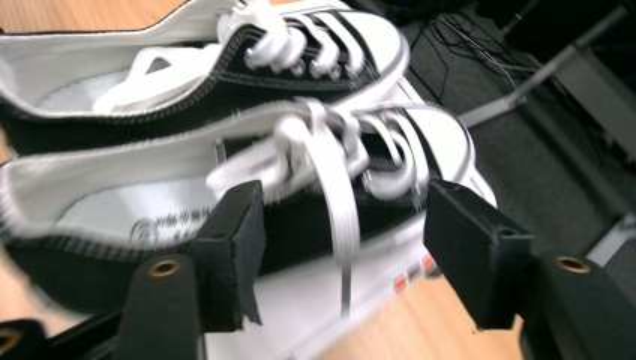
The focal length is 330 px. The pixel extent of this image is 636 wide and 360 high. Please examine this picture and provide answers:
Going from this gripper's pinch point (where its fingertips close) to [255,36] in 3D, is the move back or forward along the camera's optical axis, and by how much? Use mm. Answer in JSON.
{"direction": "forward", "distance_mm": 43}

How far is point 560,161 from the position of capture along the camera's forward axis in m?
1.624

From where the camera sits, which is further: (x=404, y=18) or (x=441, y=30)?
(x=441, y=30)

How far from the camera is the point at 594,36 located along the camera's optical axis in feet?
4.181

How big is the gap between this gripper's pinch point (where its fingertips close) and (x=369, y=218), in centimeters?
7.0

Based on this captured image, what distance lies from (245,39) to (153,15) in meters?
0.395

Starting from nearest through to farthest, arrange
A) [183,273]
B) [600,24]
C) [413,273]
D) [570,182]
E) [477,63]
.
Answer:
[183,273], [413,273], [600,24], [570,182], [477,63]

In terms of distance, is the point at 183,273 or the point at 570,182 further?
the point at 570,182

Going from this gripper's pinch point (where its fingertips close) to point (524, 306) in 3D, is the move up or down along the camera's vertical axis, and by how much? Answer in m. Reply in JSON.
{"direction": "down", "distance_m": 0.021}

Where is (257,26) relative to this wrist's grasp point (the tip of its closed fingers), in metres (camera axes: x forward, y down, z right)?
(0.044, -0.080, -0.038)

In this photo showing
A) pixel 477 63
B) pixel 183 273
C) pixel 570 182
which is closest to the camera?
pixel 183 273

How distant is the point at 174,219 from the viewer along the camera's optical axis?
177 mm

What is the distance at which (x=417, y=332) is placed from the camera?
14.47 inches

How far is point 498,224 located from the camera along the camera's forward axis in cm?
7.4

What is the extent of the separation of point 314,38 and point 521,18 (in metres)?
2.041

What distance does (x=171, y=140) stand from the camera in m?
0.161

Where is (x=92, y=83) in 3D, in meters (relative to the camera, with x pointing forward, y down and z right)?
(0.176, -0.052, -0.123)

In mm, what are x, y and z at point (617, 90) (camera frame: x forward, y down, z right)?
(1261, -346, 1166)

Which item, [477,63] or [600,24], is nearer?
[600,24]

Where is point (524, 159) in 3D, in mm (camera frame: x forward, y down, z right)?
(1556, -96, 993)

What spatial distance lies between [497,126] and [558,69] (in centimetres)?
33.6

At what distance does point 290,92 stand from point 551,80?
6.773ft

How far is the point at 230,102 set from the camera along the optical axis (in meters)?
0.166

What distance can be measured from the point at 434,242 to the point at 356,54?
158 millimetres

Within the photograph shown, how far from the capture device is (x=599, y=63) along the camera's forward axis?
1271 mm

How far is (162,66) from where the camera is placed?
0.582 ft

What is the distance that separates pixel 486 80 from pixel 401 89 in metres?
1.711
